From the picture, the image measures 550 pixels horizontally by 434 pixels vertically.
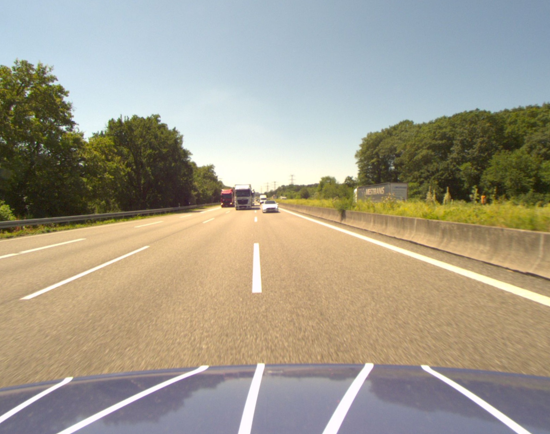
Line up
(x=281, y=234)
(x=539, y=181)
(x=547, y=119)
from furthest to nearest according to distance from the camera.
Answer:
1. (x=547, y=119)
2. (x=539, y=181)
3. (x=281, y=234)

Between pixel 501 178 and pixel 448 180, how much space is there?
10180mm

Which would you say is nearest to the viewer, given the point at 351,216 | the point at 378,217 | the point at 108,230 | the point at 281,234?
the point at 378,217

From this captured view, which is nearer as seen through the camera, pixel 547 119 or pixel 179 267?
pixel 179 267

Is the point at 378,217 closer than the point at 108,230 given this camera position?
Yes

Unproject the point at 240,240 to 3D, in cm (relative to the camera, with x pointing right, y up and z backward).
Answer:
(-145, -94, -1307)

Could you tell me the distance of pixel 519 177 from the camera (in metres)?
64.8

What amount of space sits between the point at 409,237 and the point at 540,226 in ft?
13.8

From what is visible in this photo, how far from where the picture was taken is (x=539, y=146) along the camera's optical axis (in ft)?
237

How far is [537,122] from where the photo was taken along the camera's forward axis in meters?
78.8

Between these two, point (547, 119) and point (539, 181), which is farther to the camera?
point (547, 119)

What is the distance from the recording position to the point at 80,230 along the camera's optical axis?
1923 cm

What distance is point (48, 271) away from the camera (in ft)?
25.8

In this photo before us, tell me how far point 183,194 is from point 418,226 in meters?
63.7

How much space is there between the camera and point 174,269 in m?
7.82

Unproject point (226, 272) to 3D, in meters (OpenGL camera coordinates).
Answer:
(-1.16, -1.27, -7.40)

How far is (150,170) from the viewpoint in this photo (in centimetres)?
4363

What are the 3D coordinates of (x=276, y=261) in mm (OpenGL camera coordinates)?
(5, -1173, -8516)

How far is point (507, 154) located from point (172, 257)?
272 ft

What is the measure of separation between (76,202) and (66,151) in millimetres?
5035

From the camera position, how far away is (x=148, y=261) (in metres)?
8.80

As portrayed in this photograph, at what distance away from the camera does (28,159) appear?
27.3 metres

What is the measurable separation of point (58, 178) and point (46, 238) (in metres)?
12.6
